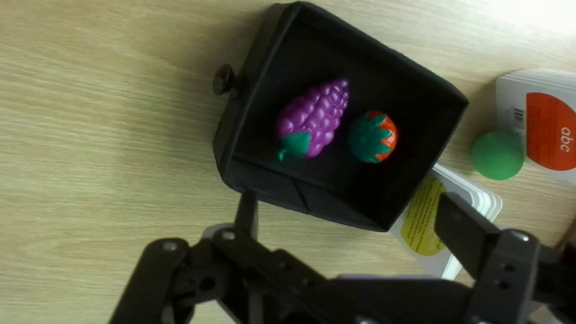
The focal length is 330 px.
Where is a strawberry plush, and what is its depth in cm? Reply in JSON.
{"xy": [377, 135], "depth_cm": 28.6}
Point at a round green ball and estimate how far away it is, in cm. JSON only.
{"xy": [497, 155], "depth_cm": 34.5}
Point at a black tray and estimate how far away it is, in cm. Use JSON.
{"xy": [270, 184], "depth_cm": 28.5}
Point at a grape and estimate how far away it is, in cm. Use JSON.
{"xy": [315, 117], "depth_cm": 26.6}
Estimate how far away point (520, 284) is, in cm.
8.5
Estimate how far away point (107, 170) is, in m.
0.29
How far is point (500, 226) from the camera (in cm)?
45.4
